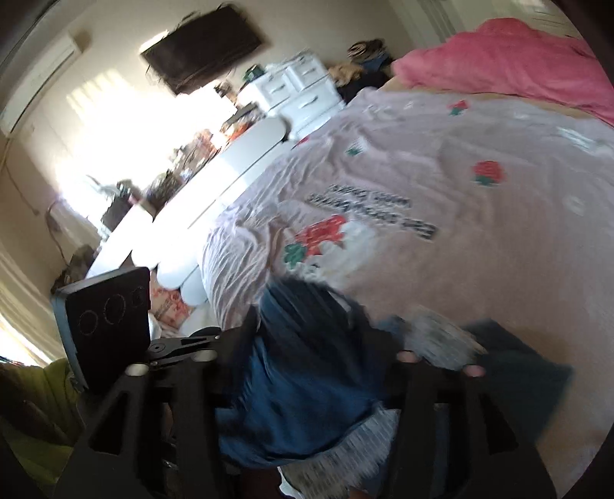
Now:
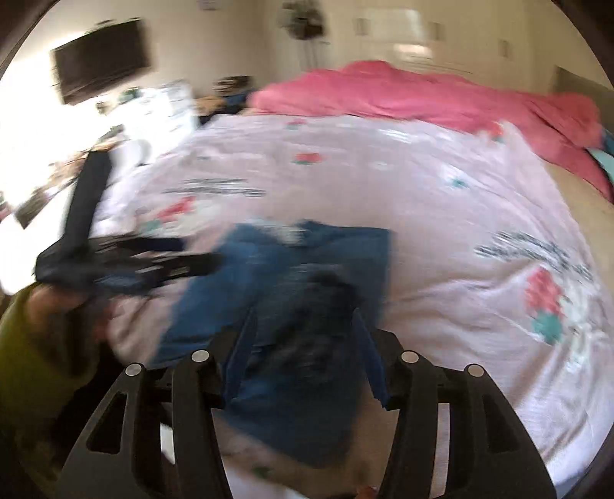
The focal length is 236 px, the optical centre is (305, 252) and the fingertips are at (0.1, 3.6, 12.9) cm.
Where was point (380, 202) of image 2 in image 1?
[580, 285]
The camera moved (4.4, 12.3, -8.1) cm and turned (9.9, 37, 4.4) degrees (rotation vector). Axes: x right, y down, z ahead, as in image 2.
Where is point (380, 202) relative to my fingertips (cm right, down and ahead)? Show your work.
Match in image 1: (580, 285)
Lens distortion: large, but it has little effect on this depth
With the camera's turn undone = (580, 285) rotated by (-9.9, -37, -4.4) degrees = (362, 300)
Shift in y = 300 − 202 = 98 px
Pixels from centre = 300 − 252 = 48 px
Depth = (focal length × move down − pixels from centre × move ahead) / shift = (236 × 12.3 − 48 × (-8.1)) / 98 = (2902.8 − (-388.8)) / 98 = 3291.6 / 98 = 33.6 cm
Right of the camera ≈ 11.4 cm
Down from the camera ≈ -7.6 cm
Offset = (right, down, depth) − fingertips = (11.4, -7.6, 33.6) − (0.1, 3.6, 12.9) = (11.3, -11.2, 20.7) cm
Between the fingers? no
